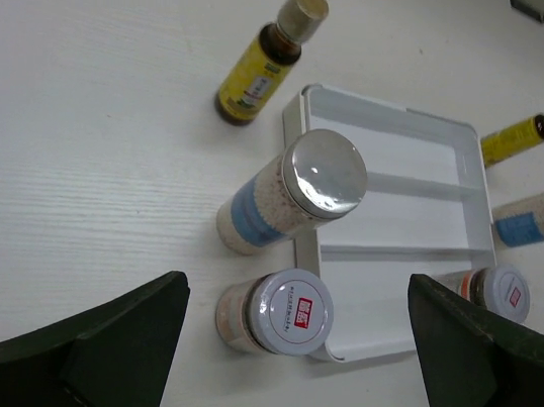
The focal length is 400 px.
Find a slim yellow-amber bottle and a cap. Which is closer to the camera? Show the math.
Slim yellow-amber bottle: pixel (273, 52), depth ≈ 30.0 cm
Cap: pixel (323, 167), depth ≈ 24.8 cm
Comparison: 24.8 < 30.0
Closer to the camera: cap
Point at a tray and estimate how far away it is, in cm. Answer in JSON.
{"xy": [422, 218], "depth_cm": 49.1}
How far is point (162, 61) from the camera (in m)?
0.367
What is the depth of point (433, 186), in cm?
49.5
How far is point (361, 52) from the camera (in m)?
0.506
